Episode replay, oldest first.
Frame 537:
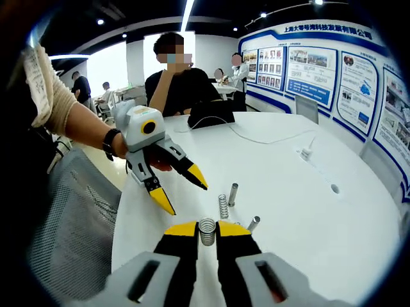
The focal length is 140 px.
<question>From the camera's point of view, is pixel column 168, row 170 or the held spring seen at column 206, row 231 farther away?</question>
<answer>Probably pixel column 168, row 170.</answer>
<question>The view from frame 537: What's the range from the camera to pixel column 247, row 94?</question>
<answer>It's 3828 millimetres away.</answer>
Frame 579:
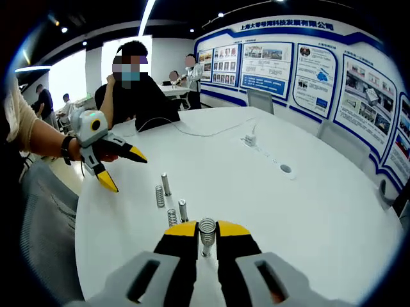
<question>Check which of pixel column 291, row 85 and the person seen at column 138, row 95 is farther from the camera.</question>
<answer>Probably pixel column 291, row 85.</answer>
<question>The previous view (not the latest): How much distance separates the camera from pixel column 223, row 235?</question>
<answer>Approximately 79 millimetres.</answer>
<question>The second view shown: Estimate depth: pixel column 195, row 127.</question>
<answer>Somewhere near 609 millimetres.</answer>
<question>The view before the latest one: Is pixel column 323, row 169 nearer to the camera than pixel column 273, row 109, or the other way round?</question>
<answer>pixel column 323, row 169</answer>
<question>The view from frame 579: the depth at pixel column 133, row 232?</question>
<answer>It's about 195 millimetres away.</answer>
